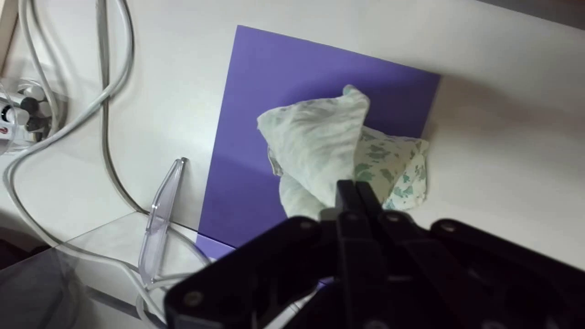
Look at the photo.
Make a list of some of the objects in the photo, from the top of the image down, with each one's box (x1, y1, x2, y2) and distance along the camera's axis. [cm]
1. purple square sheet: [197, 26, 440, 255], 43.0 cm
2. clear plastic panel: [138, 158, 187, 284], 49.3 cm
3. white cable: [167, 228, 211, 266], 50.0 cm

